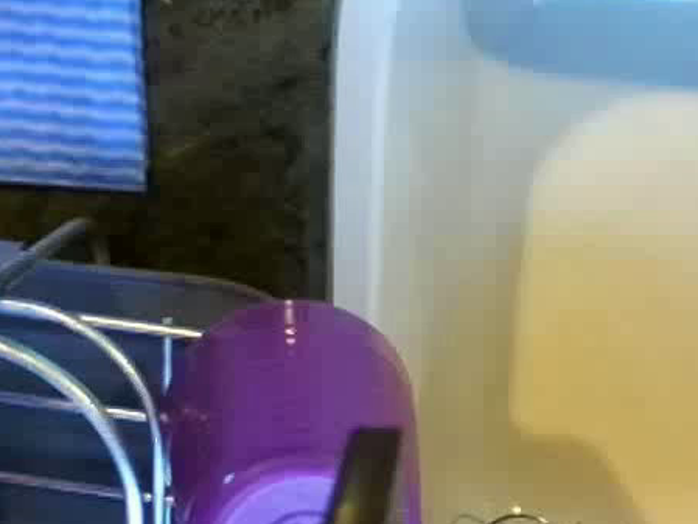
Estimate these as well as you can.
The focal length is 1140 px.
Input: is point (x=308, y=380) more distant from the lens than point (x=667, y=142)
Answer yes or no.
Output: No.
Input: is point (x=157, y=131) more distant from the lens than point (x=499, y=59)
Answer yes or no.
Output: No.
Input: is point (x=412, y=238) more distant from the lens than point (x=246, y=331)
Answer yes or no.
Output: Yes.
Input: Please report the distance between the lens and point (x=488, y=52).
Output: Approximately 56.9 cm.
